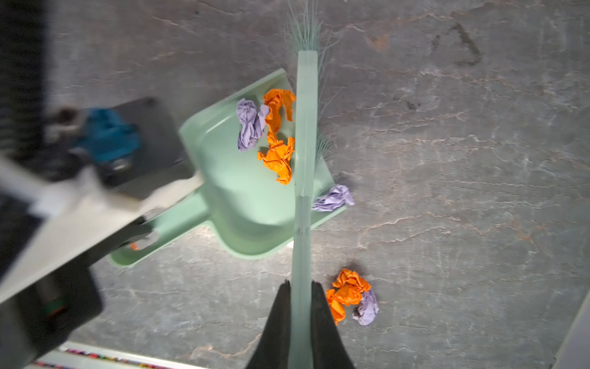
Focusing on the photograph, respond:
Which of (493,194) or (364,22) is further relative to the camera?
(493,194)

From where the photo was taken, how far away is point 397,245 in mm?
236

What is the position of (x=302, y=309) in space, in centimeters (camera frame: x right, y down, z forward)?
(0.1, 4.5, 7.5)

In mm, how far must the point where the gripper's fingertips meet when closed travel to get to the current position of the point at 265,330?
29

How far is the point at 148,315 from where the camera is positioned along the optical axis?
26.3 cm

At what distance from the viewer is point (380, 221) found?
23.1 centimetres

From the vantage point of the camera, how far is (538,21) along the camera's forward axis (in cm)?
19.2

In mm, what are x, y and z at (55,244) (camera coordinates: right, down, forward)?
(-94, 24, 80)

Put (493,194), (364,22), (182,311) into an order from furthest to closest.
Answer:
(182,311)
(493,194)
(364,22)

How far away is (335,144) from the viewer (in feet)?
0.712

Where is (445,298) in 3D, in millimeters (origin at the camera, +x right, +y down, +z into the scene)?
(175, 136, 248)

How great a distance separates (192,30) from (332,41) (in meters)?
0.136

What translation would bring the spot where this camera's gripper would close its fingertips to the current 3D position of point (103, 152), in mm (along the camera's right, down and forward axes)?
(-65, -59, -24)

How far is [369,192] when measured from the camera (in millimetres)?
226

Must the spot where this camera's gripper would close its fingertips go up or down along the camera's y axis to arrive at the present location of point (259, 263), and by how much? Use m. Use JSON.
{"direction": "down", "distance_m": 0.044}

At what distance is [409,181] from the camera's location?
0.728ft

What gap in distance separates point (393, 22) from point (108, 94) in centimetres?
29.1

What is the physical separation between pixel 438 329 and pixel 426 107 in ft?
0.822

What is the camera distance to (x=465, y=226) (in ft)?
0.755

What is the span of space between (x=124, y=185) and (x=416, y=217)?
25.1 centimetres

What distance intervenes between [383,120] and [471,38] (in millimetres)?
104

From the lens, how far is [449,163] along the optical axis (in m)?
0.218

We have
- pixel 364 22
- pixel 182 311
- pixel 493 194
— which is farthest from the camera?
pixel 182 311

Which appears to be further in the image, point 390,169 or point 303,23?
point 390,169

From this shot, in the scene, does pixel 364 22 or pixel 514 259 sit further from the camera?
pixel 514 259

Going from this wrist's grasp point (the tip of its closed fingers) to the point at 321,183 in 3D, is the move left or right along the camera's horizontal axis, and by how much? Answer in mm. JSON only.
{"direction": "right", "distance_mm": 26}

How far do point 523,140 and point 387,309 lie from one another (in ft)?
0.741
